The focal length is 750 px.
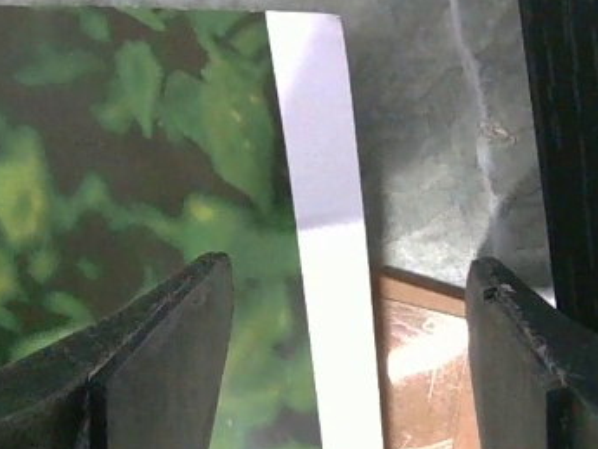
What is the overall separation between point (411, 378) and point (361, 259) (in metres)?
0.031

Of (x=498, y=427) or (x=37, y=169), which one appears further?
(x=37, y=169)

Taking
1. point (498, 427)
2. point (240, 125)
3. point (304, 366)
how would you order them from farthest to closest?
point (304, 366)
point (240, 125)
point (498, 427)

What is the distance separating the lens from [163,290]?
0.404 feet

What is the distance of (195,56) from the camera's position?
0.154m

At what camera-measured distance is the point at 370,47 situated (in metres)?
0.141

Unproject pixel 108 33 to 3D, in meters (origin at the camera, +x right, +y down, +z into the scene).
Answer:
(-0.040, -0.041, 0.162)

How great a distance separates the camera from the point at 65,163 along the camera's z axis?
0.182m

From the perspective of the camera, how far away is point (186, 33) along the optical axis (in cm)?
15.3

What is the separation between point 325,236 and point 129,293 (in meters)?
0.058

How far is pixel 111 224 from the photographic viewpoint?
0.601 ft

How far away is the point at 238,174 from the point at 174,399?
62mm

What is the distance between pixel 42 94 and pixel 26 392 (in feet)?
0.352

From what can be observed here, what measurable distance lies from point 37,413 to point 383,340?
0.338ft

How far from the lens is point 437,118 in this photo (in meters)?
0.141

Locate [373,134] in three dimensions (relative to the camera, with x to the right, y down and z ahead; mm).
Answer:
(15, -18, 149)

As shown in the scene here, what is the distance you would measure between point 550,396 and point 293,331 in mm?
101

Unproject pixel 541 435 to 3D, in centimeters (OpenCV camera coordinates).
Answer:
(2.6, 2.3, 8.0)

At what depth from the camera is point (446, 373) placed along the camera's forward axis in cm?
16.5

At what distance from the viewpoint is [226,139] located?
160 mm

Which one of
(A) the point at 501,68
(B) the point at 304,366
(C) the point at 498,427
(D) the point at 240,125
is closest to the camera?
(C) the point at 498,427

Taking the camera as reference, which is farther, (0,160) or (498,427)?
(0,160)

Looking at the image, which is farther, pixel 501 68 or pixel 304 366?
pixel 304 366
